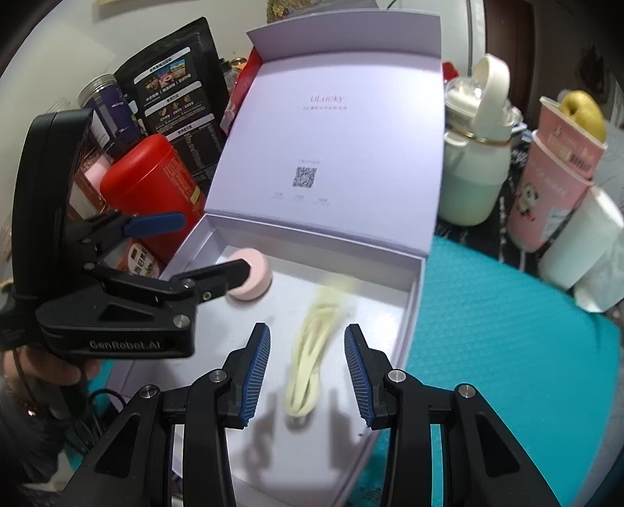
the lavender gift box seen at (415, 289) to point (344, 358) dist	81 millimetres
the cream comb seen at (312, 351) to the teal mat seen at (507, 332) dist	184 millimetres
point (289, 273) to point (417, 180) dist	147 millimetres
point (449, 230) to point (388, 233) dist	128 millimetres
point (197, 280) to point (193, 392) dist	64 millimetres
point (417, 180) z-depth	161 millimetres
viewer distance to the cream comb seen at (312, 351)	193 millimetres
